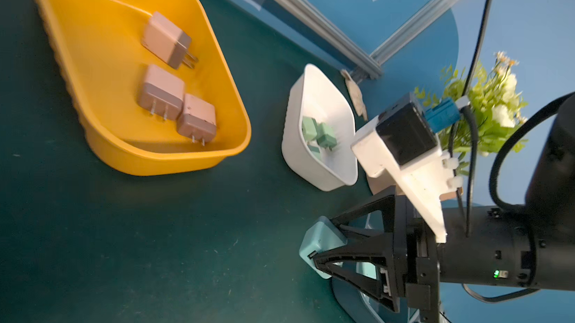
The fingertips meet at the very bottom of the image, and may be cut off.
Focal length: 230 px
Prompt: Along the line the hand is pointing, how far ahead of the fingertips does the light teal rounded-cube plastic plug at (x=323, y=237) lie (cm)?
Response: about 11.2 cm

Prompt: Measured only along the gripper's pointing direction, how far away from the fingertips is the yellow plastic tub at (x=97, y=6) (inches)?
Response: about 10.3 in

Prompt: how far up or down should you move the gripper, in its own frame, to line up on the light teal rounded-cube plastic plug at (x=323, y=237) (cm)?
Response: down by 4.8 cm

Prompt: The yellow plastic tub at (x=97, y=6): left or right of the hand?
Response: left

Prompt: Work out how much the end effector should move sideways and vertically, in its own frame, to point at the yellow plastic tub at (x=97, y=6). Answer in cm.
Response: left by 23.8 cm; up by 14.2 cm

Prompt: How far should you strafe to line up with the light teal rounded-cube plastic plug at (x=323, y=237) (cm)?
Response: right by 1.3 cm

